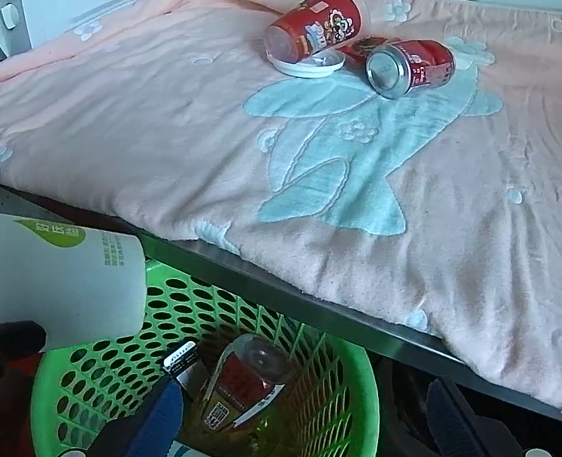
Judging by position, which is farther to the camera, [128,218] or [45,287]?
[128,218]

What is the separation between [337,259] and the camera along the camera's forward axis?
0.784 feet

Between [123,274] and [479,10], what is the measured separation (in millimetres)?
583

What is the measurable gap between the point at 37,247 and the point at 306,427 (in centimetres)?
32.9

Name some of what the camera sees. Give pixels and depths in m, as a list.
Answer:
- white lid [310, 65]: 0.424 m
- red can [408, 68]: 0.381 m
- red label [246, 381]: 0.330 m
- pink blanket [493, 230]: 0.297 m

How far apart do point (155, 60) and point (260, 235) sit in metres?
0.331

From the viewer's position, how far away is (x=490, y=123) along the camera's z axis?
1.398ft

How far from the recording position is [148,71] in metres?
0.424

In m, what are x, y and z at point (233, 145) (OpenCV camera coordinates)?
(-0.042, -0.074, 0.336)

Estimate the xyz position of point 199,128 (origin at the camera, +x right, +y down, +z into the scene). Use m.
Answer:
(-0.076, -0.094, 0.350)

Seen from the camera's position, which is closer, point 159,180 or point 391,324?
point 391,324

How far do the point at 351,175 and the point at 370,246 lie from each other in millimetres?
85

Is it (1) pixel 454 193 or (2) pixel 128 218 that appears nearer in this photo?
(2) pixel 128 218

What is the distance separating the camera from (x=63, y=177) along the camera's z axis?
28.4 centimetres

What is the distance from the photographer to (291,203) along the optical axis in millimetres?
291

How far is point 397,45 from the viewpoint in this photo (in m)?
0.389

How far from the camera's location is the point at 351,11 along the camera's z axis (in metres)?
0.413

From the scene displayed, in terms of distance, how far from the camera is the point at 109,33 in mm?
490
